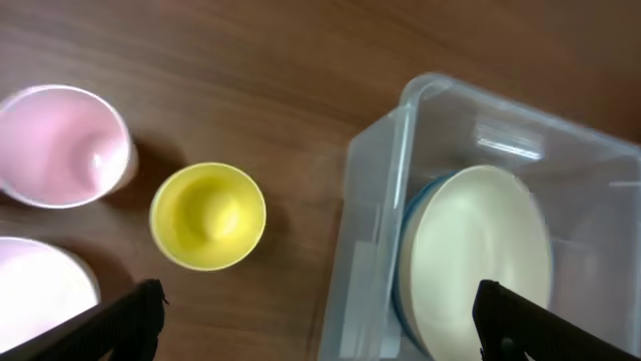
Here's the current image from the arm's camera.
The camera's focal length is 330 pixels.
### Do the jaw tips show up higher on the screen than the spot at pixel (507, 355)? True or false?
True.

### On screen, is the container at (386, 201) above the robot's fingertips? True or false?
True.

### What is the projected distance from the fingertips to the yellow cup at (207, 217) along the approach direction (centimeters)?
18.8cm.

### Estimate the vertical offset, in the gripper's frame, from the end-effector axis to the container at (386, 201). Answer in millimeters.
Down by 39mm.

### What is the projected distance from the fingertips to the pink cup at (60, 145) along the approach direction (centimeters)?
17.3cm.

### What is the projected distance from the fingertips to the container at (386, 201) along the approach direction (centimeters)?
12.6cm.

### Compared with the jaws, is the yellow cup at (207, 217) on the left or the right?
Left.

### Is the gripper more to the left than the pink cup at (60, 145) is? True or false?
False.

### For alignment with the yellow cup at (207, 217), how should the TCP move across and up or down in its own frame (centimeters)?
Left by 10.7cm, down by 9.2cm.

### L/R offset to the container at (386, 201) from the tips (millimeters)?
Right by 45mm.

